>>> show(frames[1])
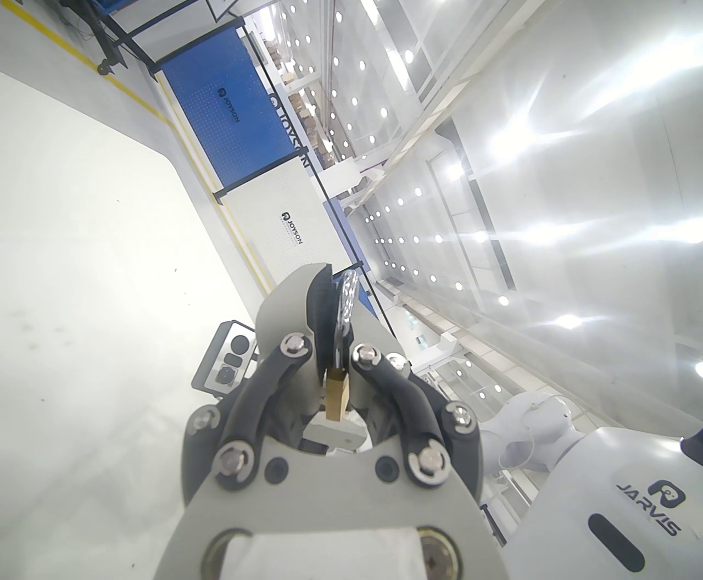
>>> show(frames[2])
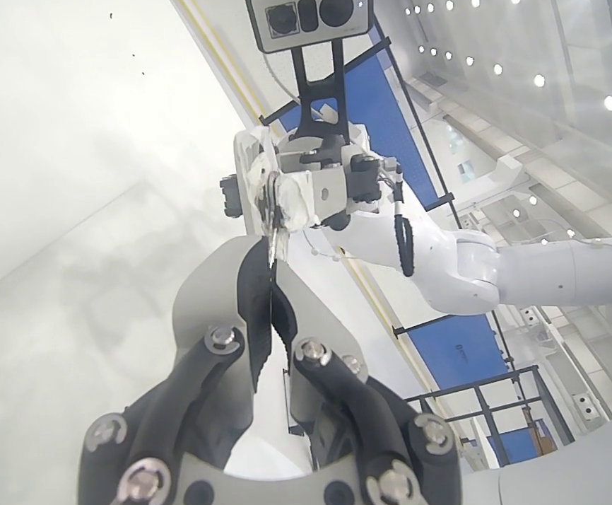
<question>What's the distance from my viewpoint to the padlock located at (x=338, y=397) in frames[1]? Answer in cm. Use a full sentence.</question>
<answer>Relative to the camera, the padlock located at (x=338, y=397) in frames[1] sits at a depth of 11 centimeters.</answer>
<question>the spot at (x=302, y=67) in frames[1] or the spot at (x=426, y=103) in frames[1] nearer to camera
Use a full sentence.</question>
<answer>Comparing the spot at (x=302, y=67) in frames[1] and the spot at (x=426, y=103) in frames[1], the smaller distance from the camera belongs to the spot at (x=426, y=103) in frames[1].</answer>
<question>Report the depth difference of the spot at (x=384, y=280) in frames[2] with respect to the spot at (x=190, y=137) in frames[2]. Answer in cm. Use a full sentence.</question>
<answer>Along the optical axis, the spot at (x=384, y=280) in frames[2] is offset behind the spot at (x=190, y=137) in frames[2] by 360 centimeters.</answer>
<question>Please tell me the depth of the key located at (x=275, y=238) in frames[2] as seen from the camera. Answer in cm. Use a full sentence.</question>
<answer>Seen from the camera, the key located at (x=275, y=238) in frames[2] lies at a depth of 13 centimeters.</answer>
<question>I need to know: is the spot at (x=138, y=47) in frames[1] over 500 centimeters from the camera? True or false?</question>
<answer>False</answer>
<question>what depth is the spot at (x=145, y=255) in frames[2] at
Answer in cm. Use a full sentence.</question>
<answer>The camera's distance to the spot at (x=145, y=255) in frames[2] comes out to 25 centimeters.</answer>
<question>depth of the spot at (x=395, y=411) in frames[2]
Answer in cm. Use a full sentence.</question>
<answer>The image puts the spot at (x=395, y=411) in frames[2] at a depth of 8 centimeters.</answer>
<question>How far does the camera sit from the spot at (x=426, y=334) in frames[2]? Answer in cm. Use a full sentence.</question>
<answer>The spot at (x=426, y=334) in frames[2] lies at roughly 391 centimeters from the camera.</answer>
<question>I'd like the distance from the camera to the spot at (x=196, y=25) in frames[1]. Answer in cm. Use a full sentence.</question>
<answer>The spot at (x=196, y=25) in frames[1] sits 233 centimeters from the camera.</answer>
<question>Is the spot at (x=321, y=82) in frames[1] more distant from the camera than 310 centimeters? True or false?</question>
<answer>True</answer>
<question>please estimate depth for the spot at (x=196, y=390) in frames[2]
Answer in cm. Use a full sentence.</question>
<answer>The spot at (x=196, y=390) in frames[2] is at a depth of 7 centimeters.</answer>
